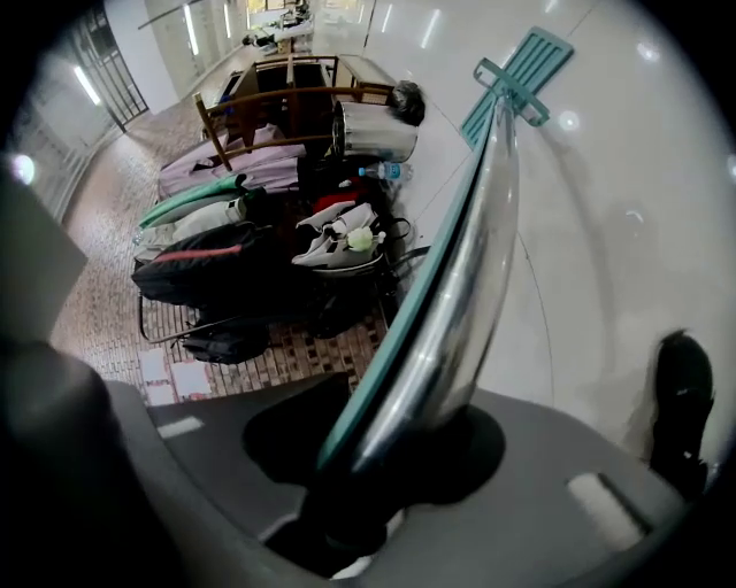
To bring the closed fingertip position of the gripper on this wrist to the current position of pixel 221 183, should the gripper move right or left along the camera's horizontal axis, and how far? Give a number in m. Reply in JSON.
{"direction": "left", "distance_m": 0.564}

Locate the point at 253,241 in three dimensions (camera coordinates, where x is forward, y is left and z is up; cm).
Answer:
(49.0, 37.7, 15.9)

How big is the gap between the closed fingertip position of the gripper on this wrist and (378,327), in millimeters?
927

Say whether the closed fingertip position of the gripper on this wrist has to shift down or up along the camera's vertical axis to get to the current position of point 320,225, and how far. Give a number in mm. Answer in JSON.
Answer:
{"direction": "up", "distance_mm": 315}

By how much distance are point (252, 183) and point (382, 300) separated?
3.459 ft

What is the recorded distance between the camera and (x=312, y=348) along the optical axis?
908mm

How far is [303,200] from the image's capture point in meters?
1.027

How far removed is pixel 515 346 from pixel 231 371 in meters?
1.279

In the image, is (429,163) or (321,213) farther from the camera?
(321,213)

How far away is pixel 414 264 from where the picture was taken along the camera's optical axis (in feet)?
2.633

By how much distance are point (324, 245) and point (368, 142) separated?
1.395 feet

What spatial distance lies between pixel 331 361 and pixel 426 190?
37.16 inches

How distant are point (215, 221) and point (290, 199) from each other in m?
0.642

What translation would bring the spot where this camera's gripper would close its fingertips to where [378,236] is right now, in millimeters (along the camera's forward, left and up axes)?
(554, -41, 267)

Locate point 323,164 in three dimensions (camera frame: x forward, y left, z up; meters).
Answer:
(0.788, 0.246, 0.670)

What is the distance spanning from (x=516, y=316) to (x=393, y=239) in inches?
20.60

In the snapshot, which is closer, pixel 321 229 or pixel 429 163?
pixel 429 163

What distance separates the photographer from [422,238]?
687 mm

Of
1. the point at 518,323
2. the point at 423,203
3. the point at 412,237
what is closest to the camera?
the point at 518,323

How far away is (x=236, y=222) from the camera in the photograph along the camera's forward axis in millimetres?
506

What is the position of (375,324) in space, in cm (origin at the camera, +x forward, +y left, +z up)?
(101.6, -3.2, -20.1)

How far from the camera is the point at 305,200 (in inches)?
40.42

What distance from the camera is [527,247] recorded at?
31.4 centimetres

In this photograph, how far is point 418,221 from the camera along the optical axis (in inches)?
27.12

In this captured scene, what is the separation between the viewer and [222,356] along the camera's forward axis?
52.4cm

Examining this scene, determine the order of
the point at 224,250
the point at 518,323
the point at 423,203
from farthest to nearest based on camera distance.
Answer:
1. the point at 423,203
2. the point at 224,250
3. the point at 518,323

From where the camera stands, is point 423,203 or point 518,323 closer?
point 518,323
